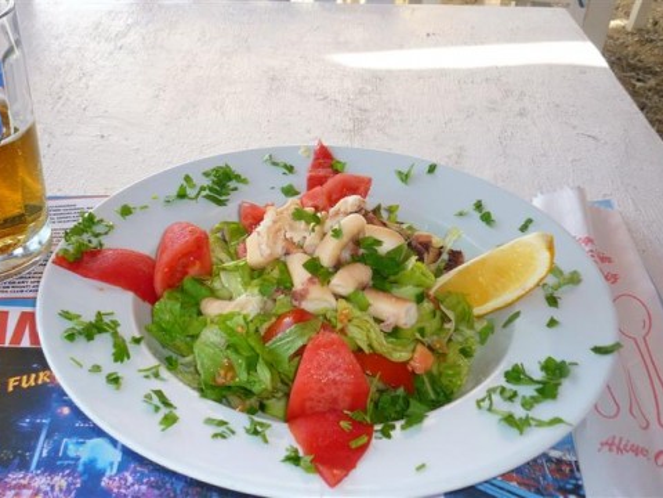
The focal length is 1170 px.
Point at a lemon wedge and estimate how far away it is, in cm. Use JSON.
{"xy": [500, 273], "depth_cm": 58.4}
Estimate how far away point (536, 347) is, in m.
0.549
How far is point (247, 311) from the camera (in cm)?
56.3
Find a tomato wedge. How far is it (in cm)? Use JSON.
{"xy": [116, 270], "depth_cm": 59.5}
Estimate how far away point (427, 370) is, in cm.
55.9
